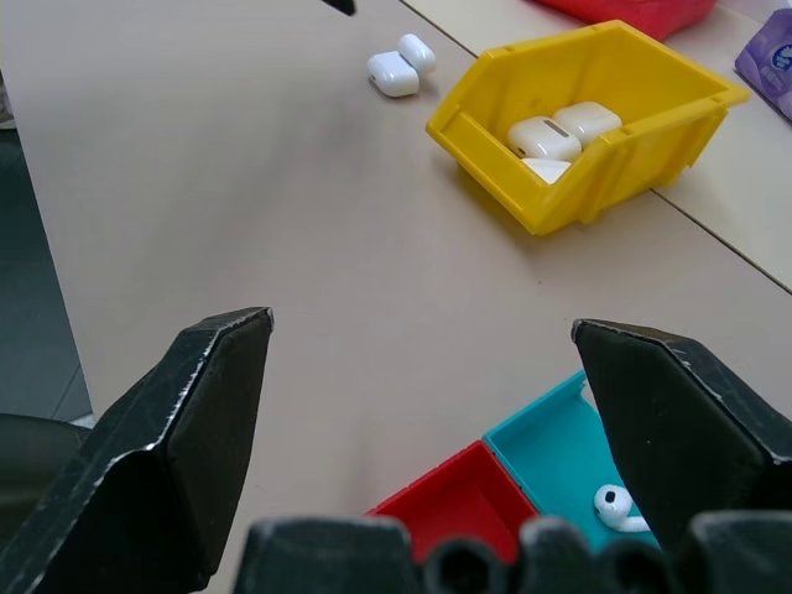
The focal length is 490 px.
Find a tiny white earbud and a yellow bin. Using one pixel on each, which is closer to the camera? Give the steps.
Tiny white earbud: at (611, 500), depth: about 19.9 cm
Yellow bin: at (658, 147), depth: about 29.5 cm
Depths: 19.9 < 29.5
Answer: tiny white earbud
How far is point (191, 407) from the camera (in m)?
0.06
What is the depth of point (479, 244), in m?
0.30
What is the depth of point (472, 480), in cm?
19.8
